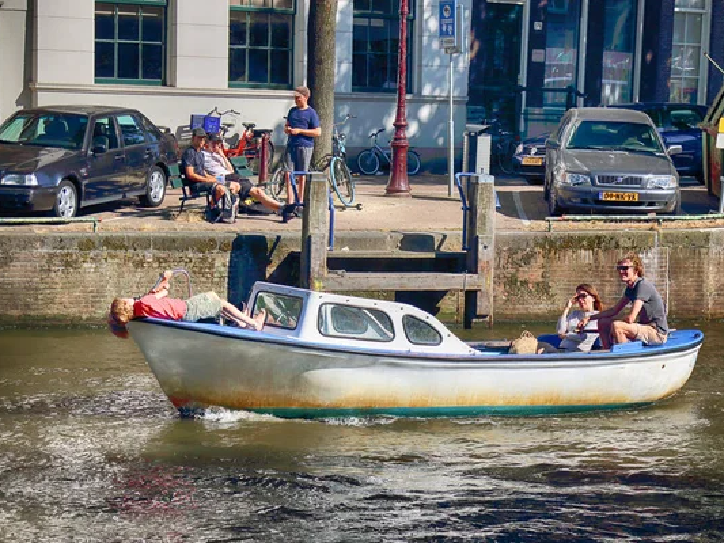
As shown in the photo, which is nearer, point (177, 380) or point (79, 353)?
point (177, 380)

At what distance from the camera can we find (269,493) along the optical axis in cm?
1154

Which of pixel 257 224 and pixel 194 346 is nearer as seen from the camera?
pixel 194 346

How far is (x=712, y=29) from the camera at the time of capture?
32.1 m

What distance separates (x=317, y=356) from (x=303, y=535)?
3140mm

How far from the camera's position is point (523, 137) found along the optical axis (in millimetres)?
29476

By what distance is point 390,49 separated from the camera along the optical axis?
27164 mm

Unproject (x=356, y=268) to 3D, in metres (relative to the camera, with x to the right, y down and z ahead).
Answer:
(-0.07, -0.04, 17.70)

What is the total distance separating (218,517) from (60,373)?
5118mm

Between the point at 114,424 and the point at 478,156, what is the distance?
8202 mm

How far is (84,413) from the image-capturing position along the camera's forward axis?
13.9 metres

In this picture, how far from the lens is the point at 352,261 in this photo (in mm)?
17703

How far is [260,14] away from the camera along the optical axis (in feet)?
84.6

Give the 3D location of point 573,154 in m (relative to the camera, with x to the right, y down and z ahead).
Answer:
(2.93, -1.62, 19.78)

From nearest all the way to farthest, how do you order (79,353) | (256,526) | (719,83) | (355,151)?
(256,526) → (79,353) → (355,151) → (719,83)

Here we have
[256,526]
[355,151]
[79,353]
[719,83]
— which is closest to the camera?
[256,526]

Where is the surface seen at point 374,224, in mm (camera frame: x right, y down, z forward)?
(161, -616, 18784)

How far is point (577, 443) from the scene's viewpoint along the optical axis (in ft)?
44.3

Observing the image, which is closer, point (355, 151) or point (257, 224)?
point (257, 224)

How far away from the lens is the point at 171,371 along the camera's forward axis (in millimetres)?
13341

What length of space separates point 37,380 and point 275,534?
545 cm

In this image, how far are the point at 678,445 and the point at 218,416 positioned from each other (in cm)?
436

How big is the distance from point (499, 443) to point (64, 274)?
639 cm
